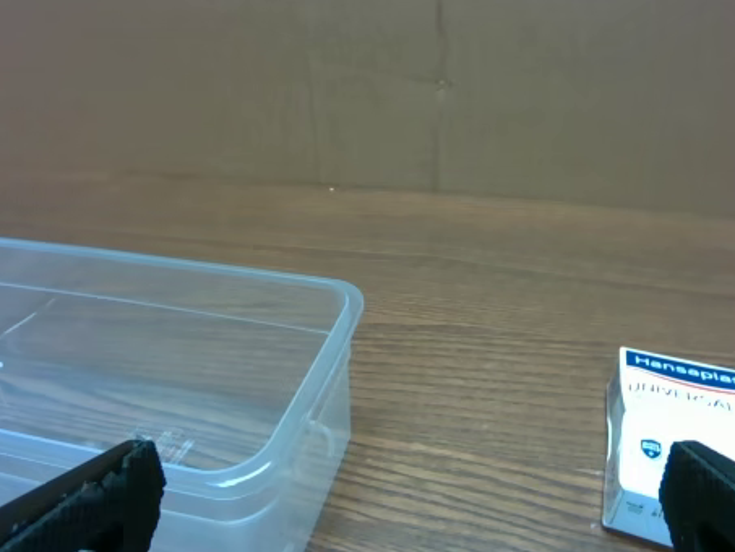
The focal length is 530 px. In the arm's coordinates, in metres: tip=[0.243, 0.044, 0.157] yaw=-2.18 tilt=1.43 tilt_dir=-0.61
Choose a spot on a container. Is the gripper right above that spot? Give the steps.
Container: at (72, 349)
Spot straight below the gripper: below the image
Offset right in the image ≈ -0.232 m
Offset up in the image ≈ 0.214 m
Image right, in the arm's axes = (cos(yaw), sin(yaw)) = (cos(-2.18), sin(-2.18)) = (-0.572, -0.820)
Image up, in the arm's axes = (-sin(yaw), cos(yaw)) = (0.820, -0.572)
Move = offset right · image right + offset up · image up = -0.232 · (-0.572, -0.820) + 0.214 · (0.820, -0.572) = (0.308, 0.068) m
Target = tip + move = (0.243, 0.044) + (0.308, 0.068) = (0.551, 0.112) m
Length of the move = √(0.308² + 0.068²) = 0.315 m
Lined up (within 0.02 m)? 0.315 ≥ 0.02, so no
